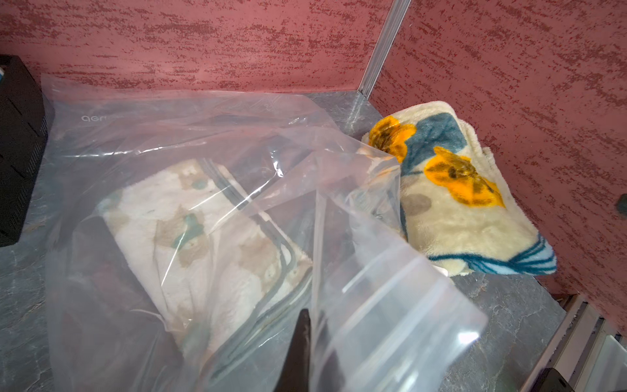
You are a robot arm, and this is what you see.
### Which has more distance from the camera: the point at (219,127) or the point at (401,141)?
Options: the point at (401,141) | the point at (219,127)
the point at (219,127)

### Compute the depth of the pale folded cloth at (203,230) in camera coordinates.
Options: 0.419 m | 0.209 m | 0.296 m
0.296 m

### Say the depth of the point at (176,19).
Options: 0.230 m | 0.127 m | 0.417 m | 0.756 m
0.417 m

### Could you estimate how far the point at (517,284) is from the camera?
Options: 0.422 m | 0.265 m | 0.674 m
0.422 m

